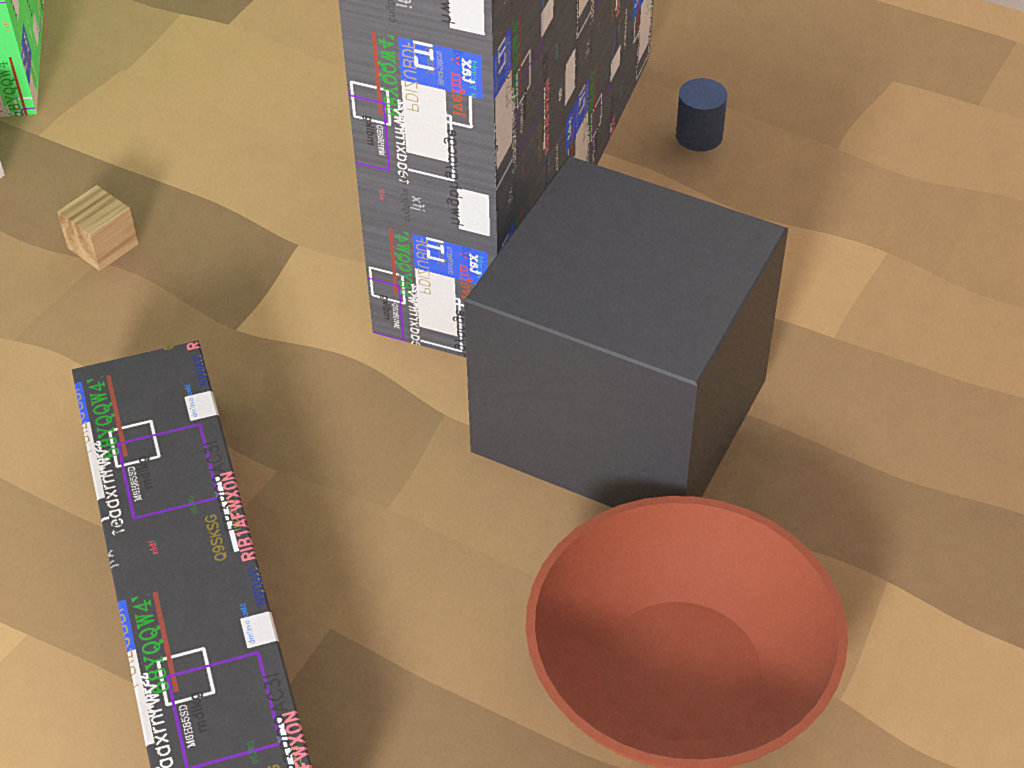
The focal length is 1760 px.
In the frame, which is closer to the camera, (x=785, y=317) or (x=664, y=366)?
(x=664, y=366)

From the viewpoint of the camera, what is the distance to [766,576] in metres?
0.591

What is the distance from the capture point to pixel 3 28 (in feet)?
2.427

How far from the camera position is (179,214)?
2.407ft

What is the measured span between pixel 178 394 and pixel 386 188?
0.104m

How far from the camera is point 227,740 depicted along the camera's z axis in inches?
20.91

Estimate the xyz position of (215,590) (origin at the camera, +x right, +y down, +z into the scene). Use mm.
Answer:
(-96, 67, 567)

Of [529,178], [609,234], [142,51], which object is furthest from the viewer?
[142,51]

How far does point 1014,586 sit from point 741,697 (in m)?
0.109

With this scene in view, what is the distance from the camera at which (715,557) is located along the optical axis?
1.964 ft

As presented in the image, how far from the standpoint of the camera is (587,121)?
712 millimetres

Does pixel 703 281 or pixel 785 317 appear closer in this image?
pixel 703 281

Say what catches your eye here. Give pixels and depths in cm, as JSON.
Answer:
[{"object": "cube", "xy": [98, 227], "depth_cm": 70.0}, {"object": "bowl", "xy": [686, 632], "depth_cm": 59.2}]

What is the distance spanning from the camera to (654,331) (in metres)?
0.576

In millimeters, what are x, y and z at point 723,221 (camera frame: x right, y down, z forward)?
(73, -56, 610)

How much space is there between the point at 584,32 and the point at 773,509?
0.195 meters

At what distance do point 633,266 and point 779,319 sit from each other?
0.380 ft

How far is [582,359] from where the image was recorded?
0.580m
